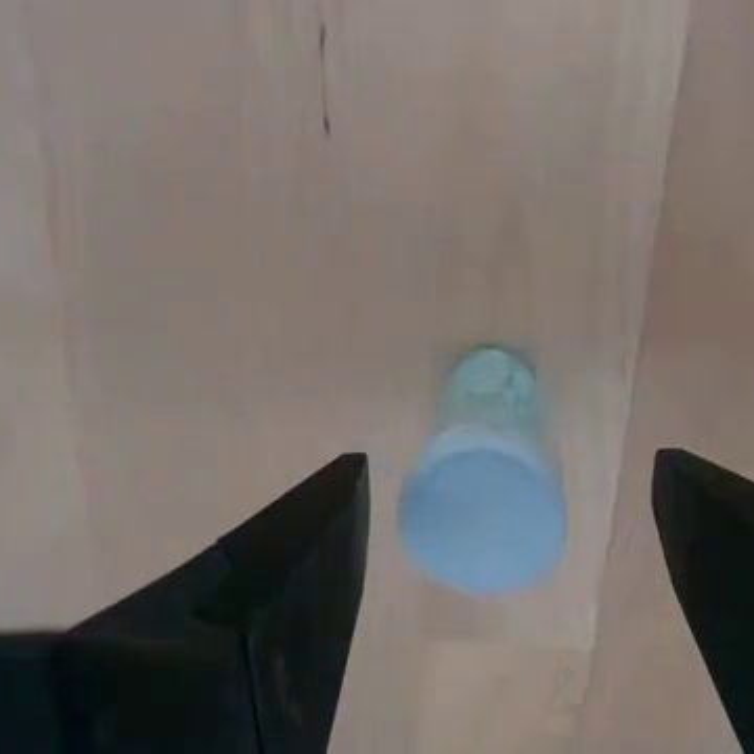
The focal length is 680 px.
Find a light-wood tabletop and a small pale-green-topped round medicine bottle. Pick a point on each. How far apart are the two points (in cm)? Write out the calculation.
Light-wood tabletop: at (57, 250), depth ≈ 16.5 cm
Small pale-green-topped round medicine bottle: at (484, 486), depth ≈ 10.3 cm
Offset across the image ≈ 11.1 cm
Depth offset = 16.5 - 10.3 = 6.2 cm
Total distance = sqrt(offset across the image^2 + depth offset^2) = sqrt(11.1^2 + 6.2^2) = 12.7 cm
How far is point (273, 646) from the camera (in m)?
0.066
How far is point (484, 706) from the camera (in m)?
0.194
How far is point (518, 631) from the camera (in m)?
0.185
